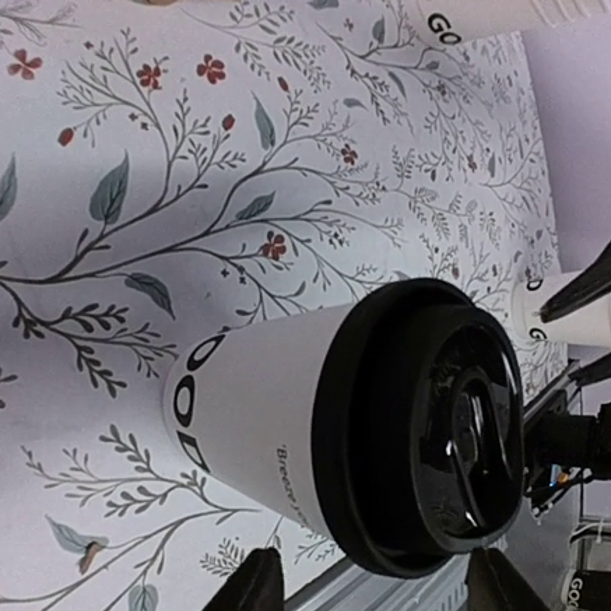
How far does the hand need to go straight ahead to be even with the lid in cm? 2.8 centimeters.
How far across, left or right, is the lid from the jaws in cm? Right by 0.9 centimeters.
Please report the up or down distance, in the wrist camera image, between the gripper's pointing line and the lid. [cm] Up by 2.4 centimeters.
